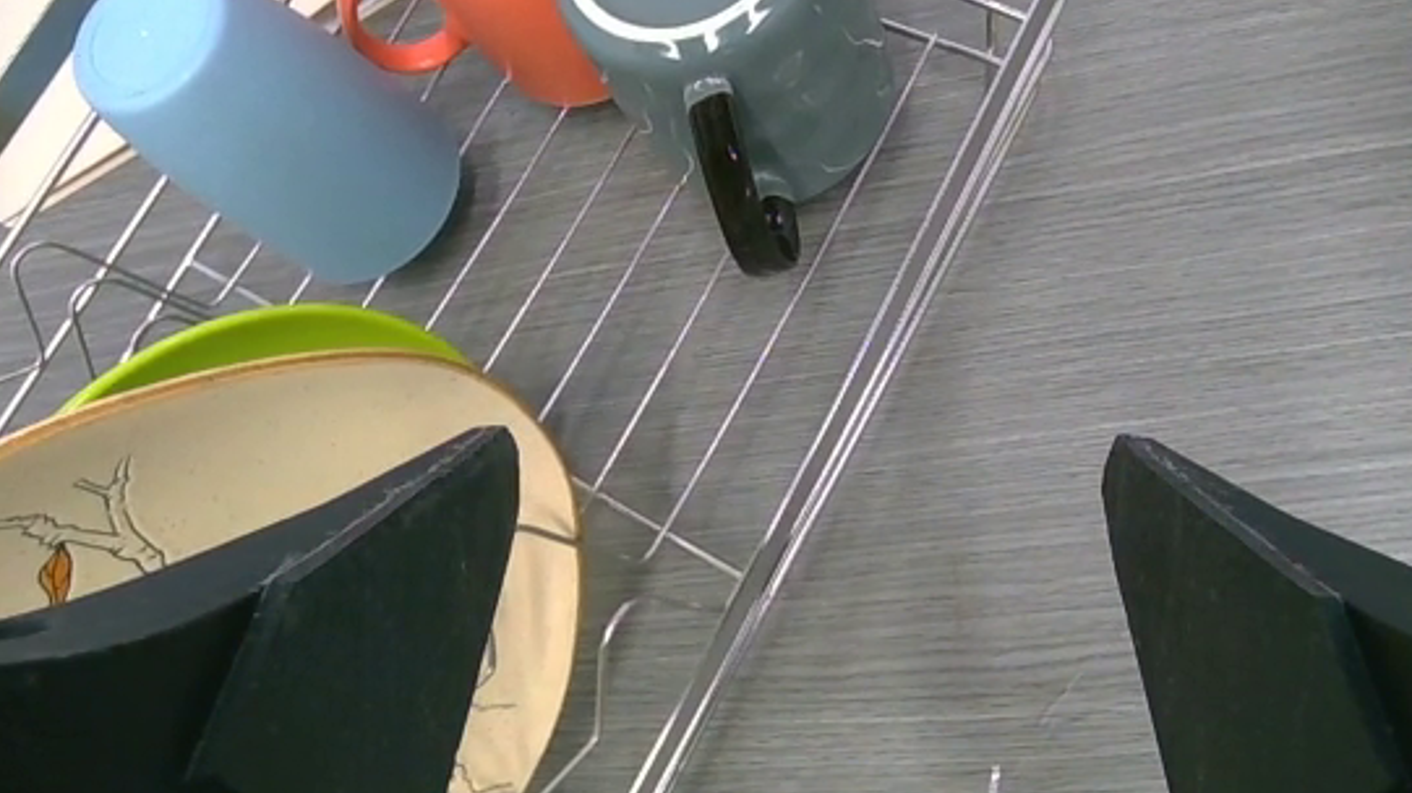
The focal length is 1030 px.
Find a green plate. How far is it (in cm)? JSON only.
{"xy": [309, 327], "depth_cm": 27.1}
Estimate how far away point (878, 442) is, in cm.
34.2
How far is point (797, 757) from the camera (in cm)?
32.0
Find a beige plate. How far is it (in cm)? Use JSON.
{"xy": [123, 486], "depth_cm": 19.5}
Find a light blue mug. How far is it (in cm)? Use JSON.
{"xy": [267, 121], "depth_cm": 29.6}
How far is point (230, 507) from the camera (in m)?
0.210
